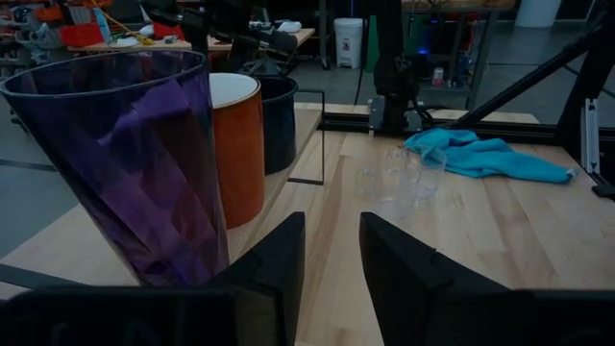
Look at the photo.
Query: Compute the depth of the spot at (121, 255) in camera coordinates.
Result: About 0.195 meters.
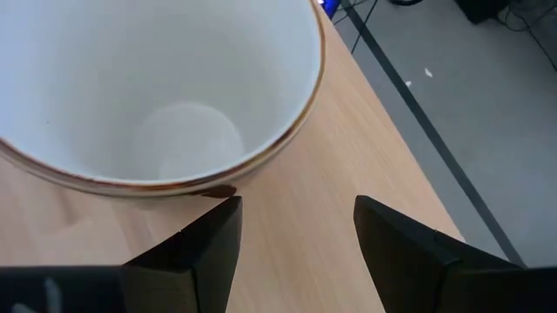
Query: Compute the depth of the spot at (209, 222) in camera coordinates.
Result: About 0.080 meters.
